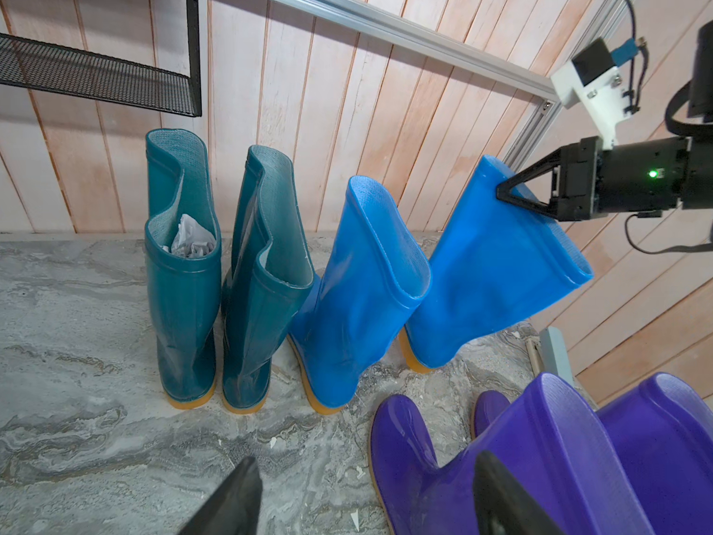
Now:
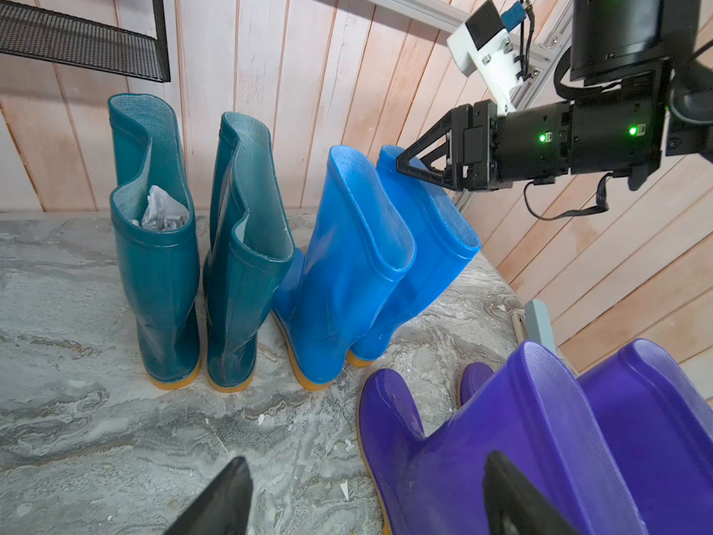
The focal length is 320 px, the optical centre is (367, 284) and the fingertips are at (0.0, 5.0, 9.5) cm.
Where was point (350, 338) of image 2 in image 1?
[365, 363]
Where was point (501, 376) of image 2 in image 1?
[519, 408]
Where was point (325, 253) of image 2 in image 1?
[341, 278]
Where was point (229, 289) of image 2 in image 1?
[249, 313]
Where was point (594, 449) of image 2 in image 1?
[616, 488]
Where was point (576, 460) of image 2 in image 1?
[598, 499]
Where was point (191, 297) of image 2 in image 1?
[212, 319]
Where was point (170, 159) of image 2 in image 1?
[200, 189]
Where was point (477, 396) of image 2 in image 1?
[493, 427]
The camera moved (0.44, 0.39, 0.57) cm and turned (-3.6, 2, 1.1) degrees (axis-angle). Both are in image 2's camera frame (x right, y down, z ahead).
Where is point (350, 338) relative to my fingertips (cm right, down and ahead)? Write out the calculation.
Same point in image 1: (365, 363)
Lens distortion: small
Corrected for the turn = (365, 363) rotated by (3.6, -2, -1.1) degrees = (355, 342)
Shift in x = 355 - 350 = 5 px, too small to triangulate
Depth by eye: about 35.0 cm
Right of the camera: about -1.9 cm
Down from the camera: about 5.6 cm
Offset = (right, down, depth) - fingertips = (-1.9, 5.6, 35.0) - (0.0, 5.0, 9.5) = (-1.9, 0.6, 25.5) cm
Between the fingers? no
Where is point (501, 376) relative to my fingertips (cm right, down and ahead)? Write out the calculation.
Same point in image 1: (519, 408)
Lens distortion: small
Corrected for the turn = (519, 408) rotated by (3.6, -2, -1.1) degrees = (505, 381)
Shift in y = 381 - 376 = 5 px, too small to triangulate
Depth by eye: about 24.8 cm
Right of the camera: about 10.4 cm
Down from the camera: about 6.7 cm
Offset = (right, down, depth) - fingertips = (10.4, 6.7, 24.8) - (0.0, 5.0, 9.5) = (10.4, 1.7, 15.3) cm
Between the fingers? no
